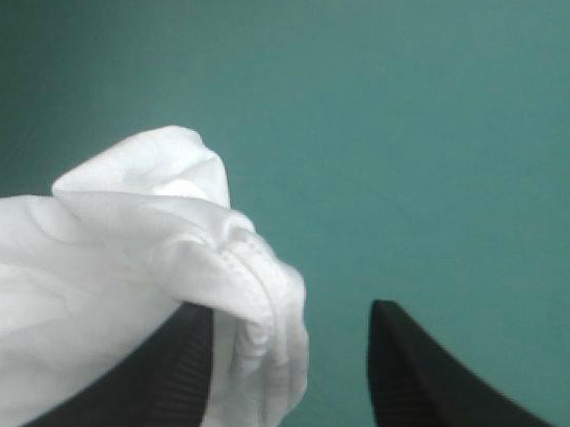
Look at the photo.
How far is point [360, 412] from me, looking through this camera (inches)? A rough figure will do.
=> Roughly 9 inches from the viewpoint.
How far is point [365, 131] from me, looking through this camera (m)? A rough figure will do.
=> Maybe 0.25 metres.
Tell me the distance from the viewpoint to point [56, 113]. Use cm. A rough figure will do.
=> It's 22 centimetres away.
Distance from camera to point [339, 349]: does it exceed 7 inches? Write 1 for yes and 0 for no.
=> 1
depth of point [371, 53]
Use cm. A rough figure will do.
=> About 25 centimetres.
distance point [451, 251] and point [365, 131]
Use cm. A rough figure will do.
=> Estimated: 7 centimetres.
